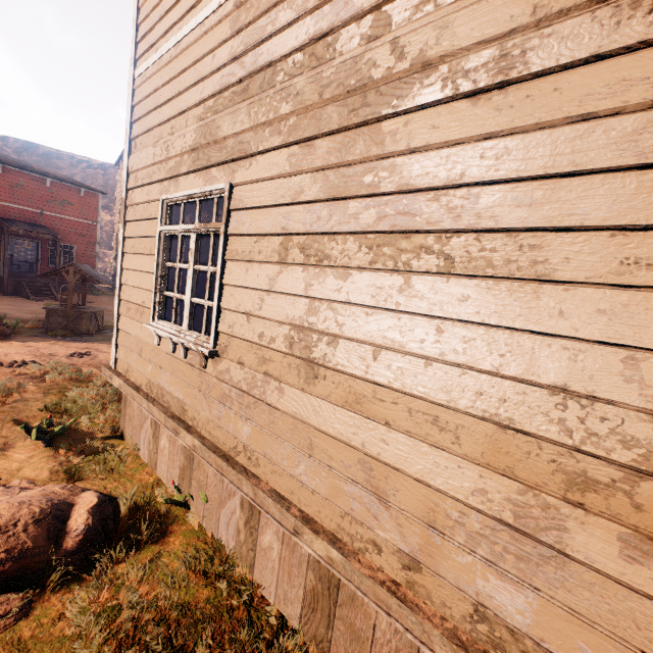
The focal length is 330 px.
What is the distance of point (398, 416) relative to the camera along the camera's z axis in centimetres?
178

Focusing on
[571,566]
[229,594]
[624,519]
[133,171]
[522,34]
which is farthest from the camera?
[133,171]

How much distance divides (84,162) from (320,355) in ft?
256

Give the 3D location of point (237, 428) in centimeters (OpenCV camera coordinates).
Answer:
(-76, 86, 277)

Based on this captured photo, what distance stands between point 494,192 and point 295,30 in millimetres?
1998

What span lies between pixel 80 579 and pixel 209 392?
5.64 feet

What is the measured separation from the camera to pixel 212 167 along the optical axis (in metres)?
3.07

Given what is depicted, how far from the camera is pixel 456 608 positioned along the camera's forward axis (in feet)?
5.19

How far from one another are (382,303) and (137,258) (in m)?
3.75

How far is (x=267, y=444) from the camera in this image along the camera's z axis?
8.23 feet

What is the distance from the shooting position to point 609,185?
48.3 inches

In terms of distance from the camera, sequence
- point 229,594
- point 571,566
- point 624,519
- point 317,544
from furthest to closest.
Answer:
point 229,594 > point 317,544 > point 571,566 > point 624,519

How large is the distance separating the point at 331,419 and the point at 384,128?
5.82 feet

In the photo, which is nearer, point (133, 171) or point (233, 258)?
point (233, 258)

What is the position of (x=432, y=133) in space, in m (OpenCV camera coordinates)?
(0.54, -0.99, 1.67)

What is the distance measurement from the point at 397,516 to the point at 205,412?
2028 millimetres

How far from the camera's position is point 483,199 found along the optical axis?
4.97 feet

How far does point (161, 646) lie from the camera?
2.23 meters

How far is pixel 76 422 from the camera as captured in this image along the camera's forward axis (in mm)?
5086

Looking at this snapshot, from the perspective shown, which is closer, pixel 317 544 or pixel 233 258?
pixel 317 544

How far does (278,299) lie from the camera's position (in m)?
2.45

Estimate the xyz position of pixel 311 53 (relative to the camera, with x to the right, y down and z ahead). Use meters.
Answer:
(-0.10, -1.87, 2.24)
